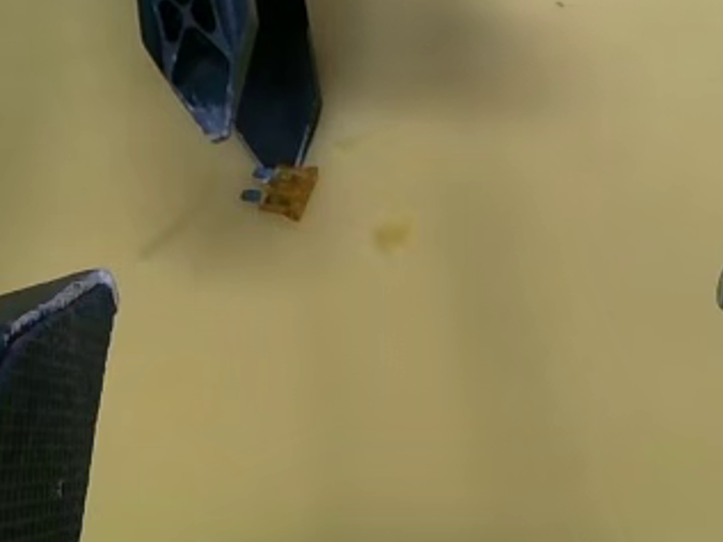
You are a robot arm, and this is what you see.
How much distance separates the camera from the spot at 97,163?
about 251 mm
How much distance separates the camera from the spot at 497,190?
about 262 mm
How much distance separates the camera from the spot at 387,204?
about 254 mm
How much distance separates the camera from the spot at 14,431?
about 72 mm
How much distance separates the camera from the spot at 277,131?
about 257 mm
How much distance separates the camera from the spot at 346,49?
about 283 mm
